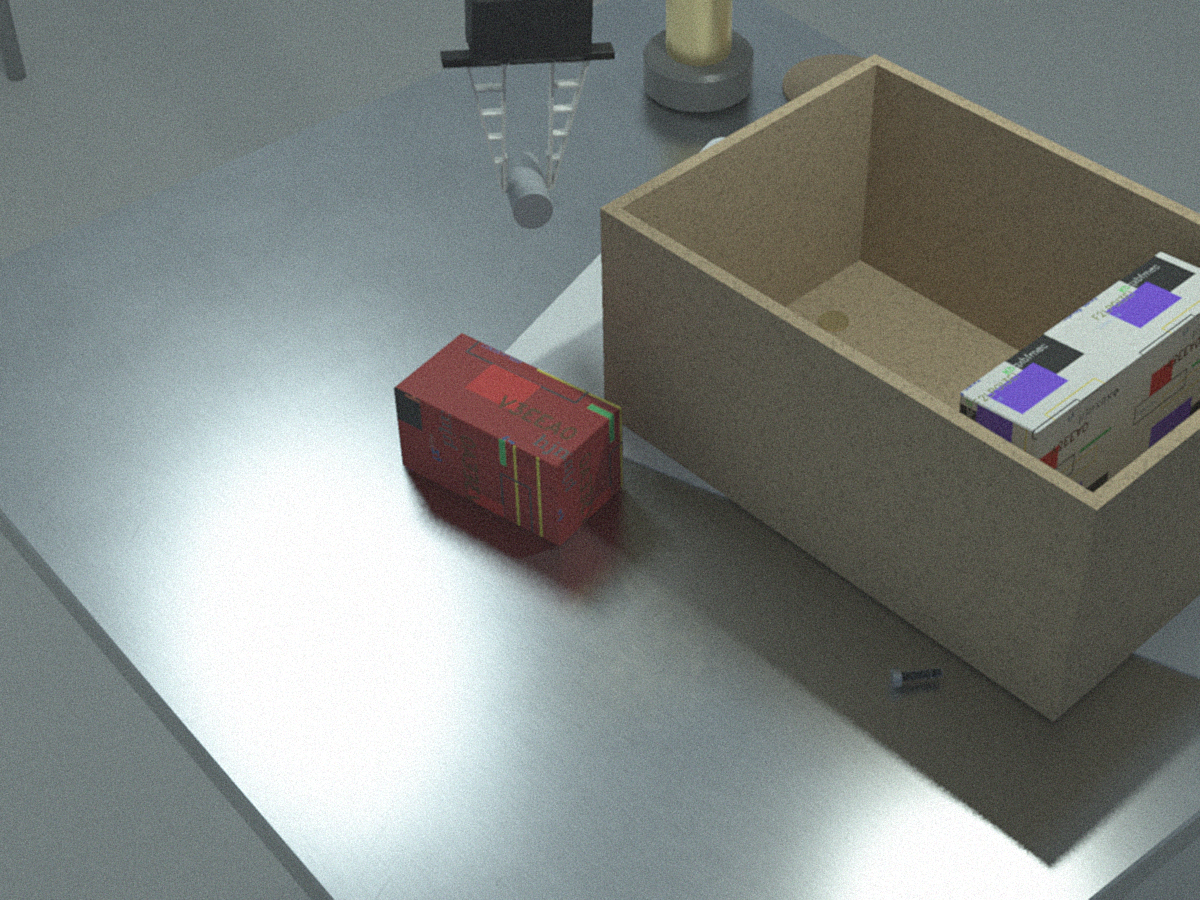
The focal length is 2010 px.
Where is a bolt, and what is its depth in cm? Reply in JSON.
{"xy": [913, 675], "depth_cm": 118.4}
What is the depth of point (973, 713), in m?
1.17
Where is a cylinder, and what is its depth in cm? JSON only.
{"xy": [528, 190], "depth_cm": 134.5}
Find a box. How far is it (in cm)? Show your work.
Pixel: (510, 437)
Opposite edges: (403, 380), (617, 490)
Span in pixels = sqrt((617 - 403)^2 + (490 - 380)^2) = 241 px
Real span ≈ 15.6 cm
Distance from the camera = focal length * real span / span in pixels = 2010 * 15.6 / 241 = 130.1 cm
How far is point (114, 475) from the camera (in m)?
1.34
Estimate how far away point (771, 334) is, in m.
1.19
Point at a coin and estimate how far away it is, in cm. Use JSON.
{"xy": [833, 321], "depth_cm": 143.4}
